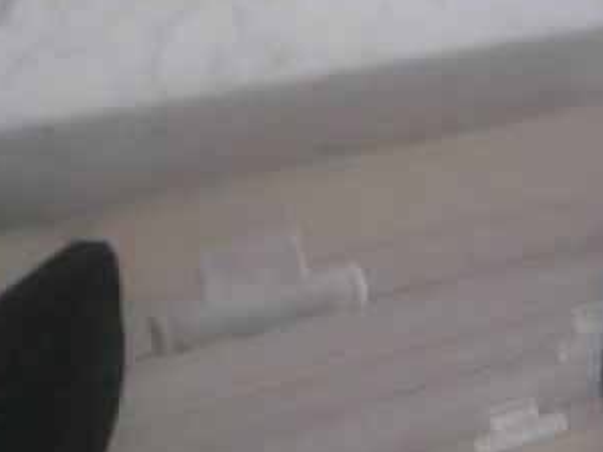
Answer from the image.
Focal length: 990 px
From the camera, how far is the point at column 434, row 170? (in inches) 5.1 in.
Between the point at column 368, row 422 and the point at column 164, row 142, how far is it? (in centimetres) 16.4 cm.
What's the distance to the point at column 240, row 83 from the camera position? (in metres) 0.087 m.
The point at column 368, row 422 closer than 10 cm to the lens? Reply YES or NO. NO.
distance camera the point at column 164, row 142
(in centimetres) 9.1 cm.
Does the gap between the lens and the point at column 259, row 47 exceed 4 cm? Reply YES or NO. YES.
